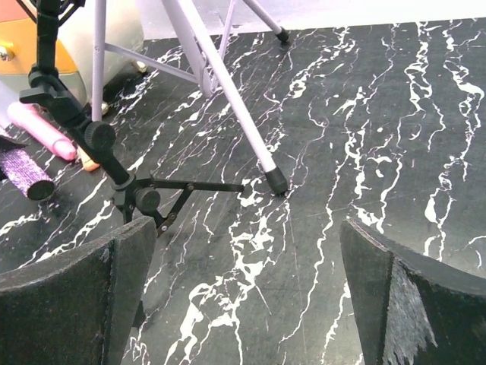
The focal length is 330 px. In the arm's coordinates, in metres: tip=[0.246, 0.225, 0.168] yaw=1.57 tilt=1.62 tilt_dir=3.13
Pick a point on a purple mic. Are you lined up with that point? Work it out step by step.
Purple mic: pixel (29, 178)
Spot straight below the gripper: (305, 337)
Offset right in the picture ≈ -0.331 m
Offset up in the picture ≈ 0.210 m
Picture right, in the arm's axes = (cos(yaw), sin(yaw)) = (cos(1.57), sin(1.57)) = (0.001, 1.000)
Picture up, in the arm's axes = (-sin(yaw), cos(yaw)) = (-1.000, 0.001)
Move = offset right × picture right + offset up × picture up = -0.331 × (0.001, 1.000) + 0.210 × (-1.000, 0.001) = (-0.210, -0.331) m
Target = tip + move = (0.246, 0.225) + (-0.210, -0.331) = (0.036, -0.106) m
Distance to move = √((-0.210)² + (-0.331)²) = 0.392 m
Lined up (within 0.02 m)? 0.392 ≥ 0.02, so no
